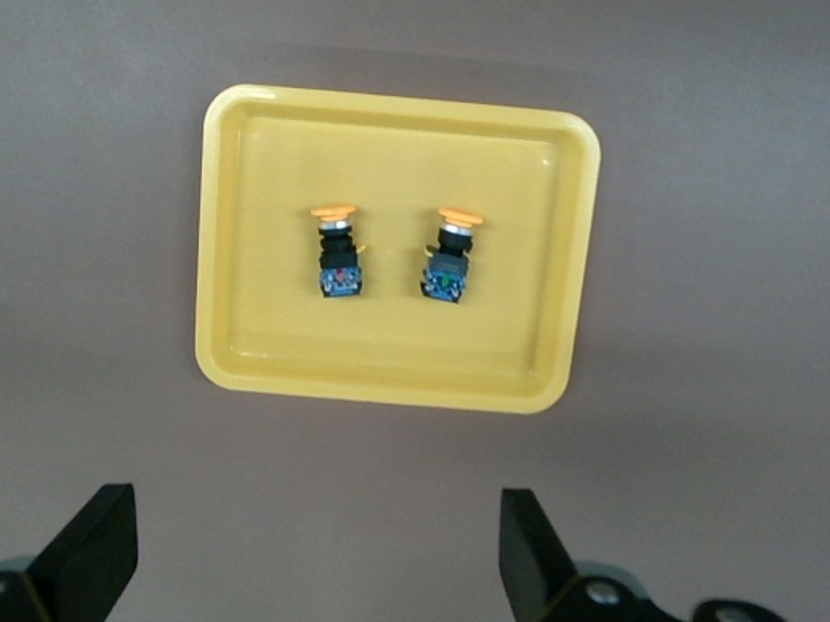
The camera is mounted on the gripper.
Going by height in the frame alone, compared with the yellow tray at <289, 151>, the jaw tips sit lower.
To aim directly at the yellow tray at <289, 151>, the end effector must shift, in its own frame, up.
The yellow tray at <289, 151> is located 423 mm from the end effector's fingertips.
